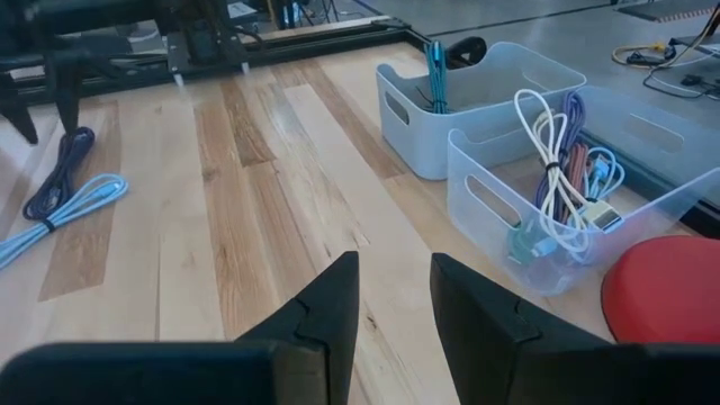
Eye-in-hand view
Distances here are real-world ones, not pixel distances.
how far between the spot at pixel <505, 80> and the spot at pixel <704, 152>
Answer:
~8.9 inches
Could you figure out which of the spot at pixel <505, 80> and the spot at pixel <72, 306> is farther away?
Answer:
The spot at pixel <505, 80>
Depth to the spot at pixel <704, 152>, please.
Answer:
~11.5 inches
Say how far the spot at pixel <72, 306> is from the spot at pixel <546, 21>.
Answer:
~164.0 inches
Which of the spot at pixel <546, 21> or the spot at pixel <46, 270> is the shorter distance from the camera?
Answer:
The spot at pixel <46, 270>
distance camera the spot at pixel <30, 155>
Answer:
~17.3 inches
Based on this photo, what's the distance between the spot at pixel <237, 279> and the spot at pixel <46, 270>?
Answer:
~6.5 inches
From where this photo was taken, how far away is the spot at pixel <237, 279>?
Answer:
~11.6 inches
